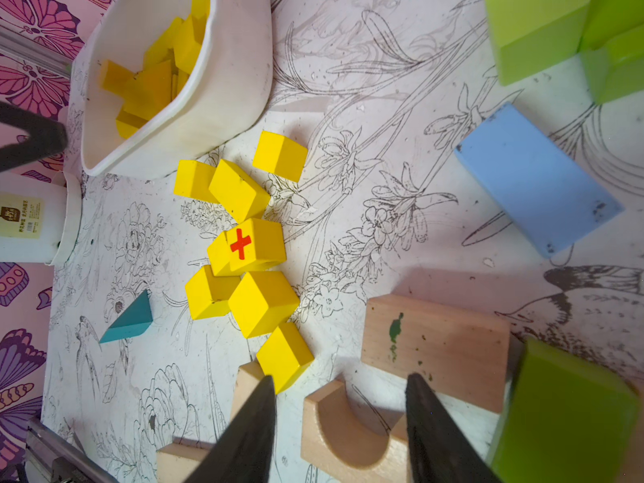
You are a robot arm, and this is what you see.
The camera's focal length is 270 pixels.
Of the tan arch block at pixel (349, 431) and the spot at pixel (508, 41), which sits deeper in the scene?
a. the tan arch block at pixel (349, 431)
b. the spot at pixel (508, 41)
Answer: a. the tan arch block at pixel (349, 431)
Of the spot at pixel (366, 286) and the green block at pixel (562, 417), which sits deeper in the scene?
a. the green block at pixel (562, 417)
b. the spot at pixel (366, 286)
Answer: b. the spot at pixel (366, 286)
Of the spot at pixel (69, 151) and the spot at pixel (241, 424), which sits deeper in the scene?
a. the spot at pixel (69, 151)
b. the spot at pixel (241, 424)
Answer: a. the spot at pixel (69, 151)
